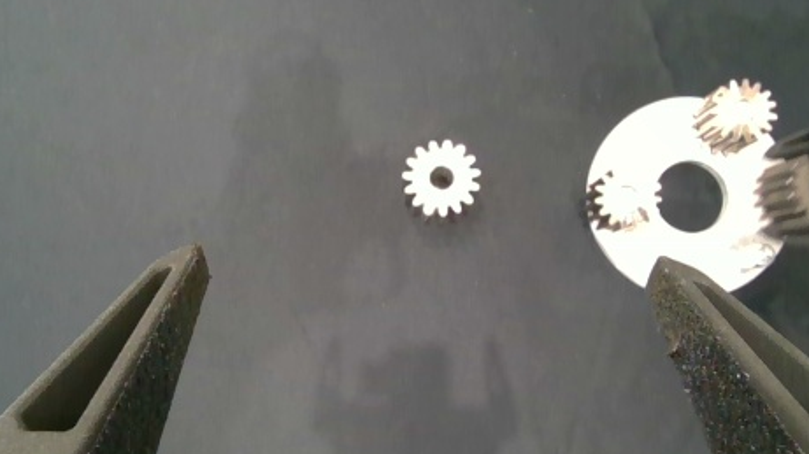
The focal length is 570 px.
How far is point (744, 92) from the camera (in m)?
0.385
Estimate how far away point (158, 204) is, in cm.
39.8
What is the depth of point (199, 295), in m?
0.119
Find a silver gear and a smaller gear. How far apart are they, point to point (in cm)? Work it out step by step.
Silver gear: at (441, 174), depth ≈ 39.3 cm
Smaller gear: at (734, 120), depth ≈ 37.8 cm
Difference across the image ≈ 19.8 cm
Depth difference = 39.3 - 37.8 = 1.5 cm
Total distance = √(difference across the image² + depth difference²) = √(19.8² + 1.5²) = 19.9 cm
